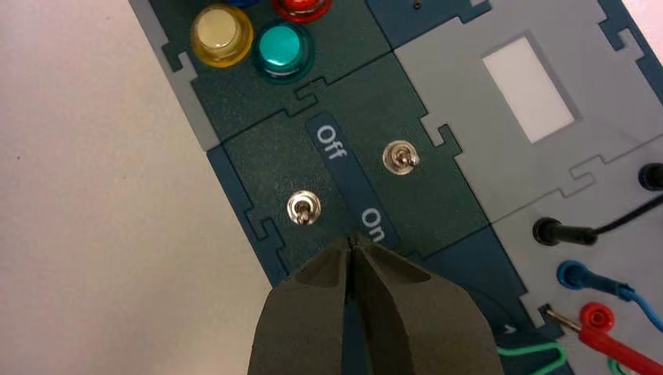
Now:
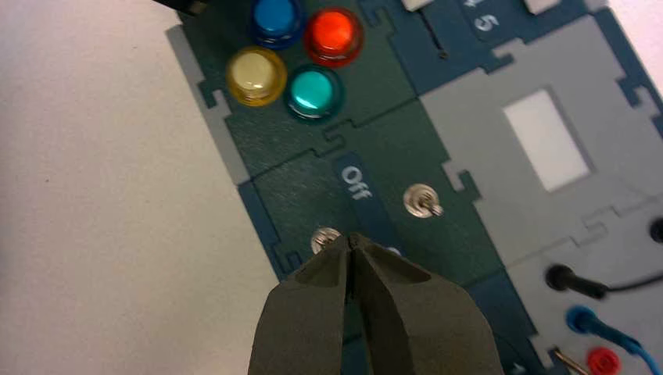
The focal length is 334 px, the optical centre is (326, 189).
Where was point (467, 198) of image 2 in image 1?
[449, 153]
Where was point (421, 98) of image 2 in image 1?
[396, 51]
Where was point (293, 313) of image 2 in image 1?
on the gripper
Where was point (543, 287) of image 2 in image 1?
[532, 242]
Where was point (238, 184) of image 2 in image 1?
[208, 150]
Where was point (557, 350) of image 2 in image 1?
[547, 307]
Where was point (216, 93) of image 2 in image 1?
[182, 55]
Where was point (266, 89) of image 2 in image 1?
[232, 47]
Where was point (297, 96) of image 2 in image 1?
[265, 54]
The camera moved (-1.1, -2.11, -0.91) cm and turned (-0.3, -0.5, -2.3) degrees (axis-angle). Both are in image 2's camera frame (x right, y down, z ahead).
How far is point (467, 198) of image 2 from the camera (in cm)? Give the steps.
Match in image 1: (449, 153)
Lens distortion: small
Corrected for the turn = (449, 153) rotated by (0.3, 0.5, 2.3) degrees = (454, 156)
Disparity in y = 156 - 198 = -42 px
Pixels from centre = 156 - 189 = -33 px
Depth = (focal length × move down - pixels from centre × move ahead) / disparity = (334 × (-2.11) - (-33) × (-0.91)) / (-42) = (-704.74 - 30.03) / (-42) = -734.77 / (-42) = 17.5 cm
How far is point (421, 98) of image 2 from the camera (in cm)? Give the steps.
Match in image 1: (396, 51)
Lens distortion: small
Corrected for the turn = (396, 51) rotated by (0.3, 0.5, 2.3) degrees = (405, 52)
Disparity in y = 52 - 98 = -46 px
Pixels from centre = 52 - 189 = -137 px
Depth = (focal length × move down - pixels from centre × move ahead) / disparity = (334 × (-2.11) - (-137) × (-0.91)) / (-46) = (-704.74 - 124.67) / (-46) = -829.41 / (-46) = 18.0 cm
